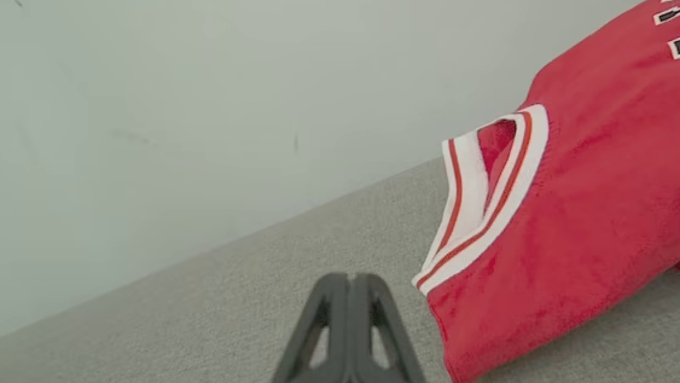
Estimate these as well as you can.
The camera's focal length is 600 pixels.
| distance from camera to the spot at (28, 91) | 0.66 meters. |
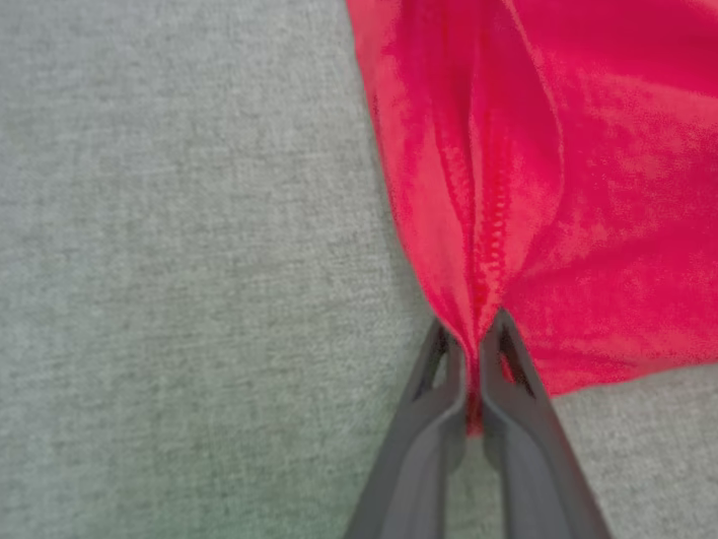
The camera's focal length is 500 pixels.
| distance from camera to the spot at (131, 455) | 0.10 meters. |
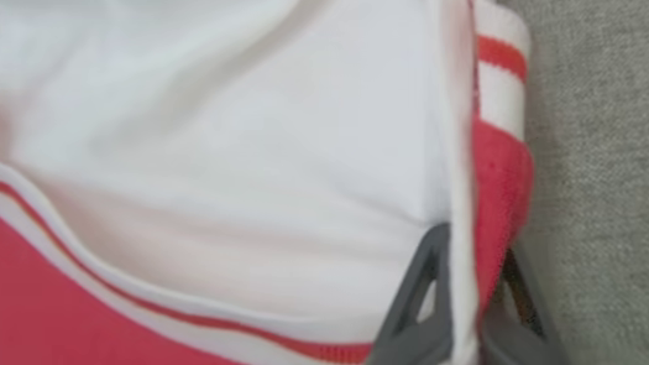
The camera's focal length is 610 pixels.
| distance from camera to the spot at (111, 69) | 0.17 meters. |
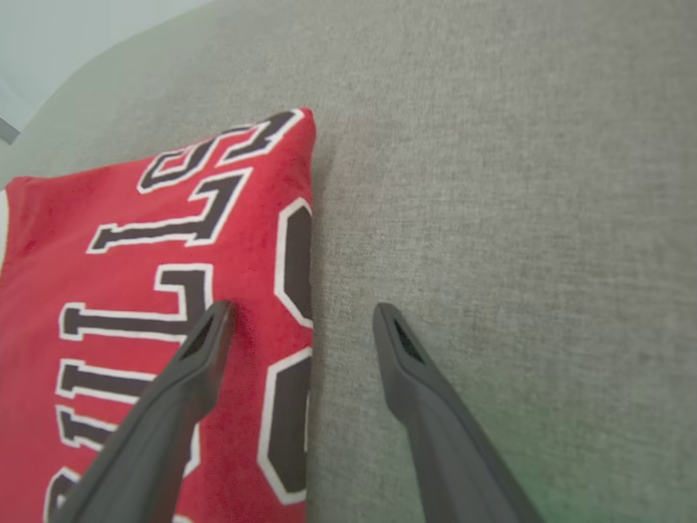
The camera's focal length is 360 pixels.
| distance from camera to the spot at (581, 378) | 0.09 meters. |
